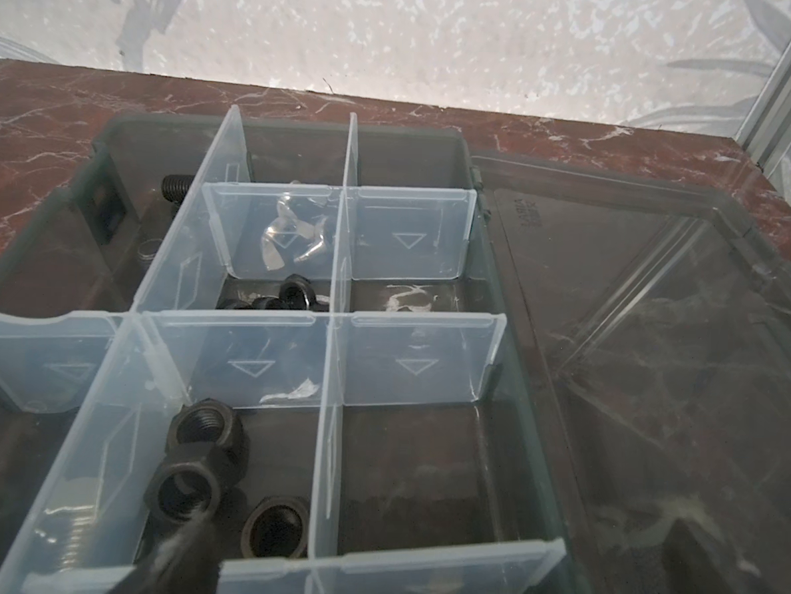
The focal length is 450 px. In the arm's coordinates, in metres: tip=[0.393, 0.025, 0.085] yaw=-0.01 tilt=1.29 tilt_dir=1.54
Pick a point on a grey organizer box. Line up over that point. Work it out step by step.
Grey organizer box: pixel (129, 365)
Spot straight below the gripper: (422, 578)
Gap right in the picture ≈ -0.092 m
Gap up in the picture ≈ 0.054 m
Picture right, in the arm's axes = (cos(yaw), sin(yaw)) = (cos(-0.01), sin(-0.01)) = (1.000, -0.010)
Picture up, in the arm's axes = (-sin(yaw), cos(yaw)) = (0.010, 1.000)
Move = gap right * picture right + gap up * picture up = -0.092 * (1.000, -0.010) + 0.054 * (0.010, 1.000) = (-0.091, 0.055) m
Goal = tip + move = (0.393, 0.025) + (-0.091, 0.055) = (0.302, 0.080) m
Distance to move = sqrt((-0.091)^2 + 0.055^2) = 0.106 m
Lined up to begin with (within 0.02 m)? 0.106 >= 0.02, so no
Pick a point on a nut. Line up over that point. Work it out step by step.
Nut: pixel (195, 473)
Spot straight below the gripper: (422, 578)
Gap right in the picture ≈ -0.071 m
Gap up in the picture ≈ 0.034 m
Picture right, in the arm's axes = (cos(yaw), sin(yaw)) = (cos(-0.01), sin(-0.01)) = (1.000, -0.010)
Picture up, in the arm's axes = (-sin(yaw), cos(yaw)) = (0.010, 1.000)
Move = gap right * picture right + gap up * picture up = -0.071 * (1.000, -0.010) + 0.034 * (0.010, 1.000) = (-0.071, 0.035) m
Goal = tip + move = (0.393, 0.025) + (-0.071, 0.035) = (0.322, 0.060) m
Distance to move = sqrt((-0.071)^2 + 0.035^2) = 0.079 m
Lined up to begin with (within 0.02 m)? 0.079 >= 0.02, so no
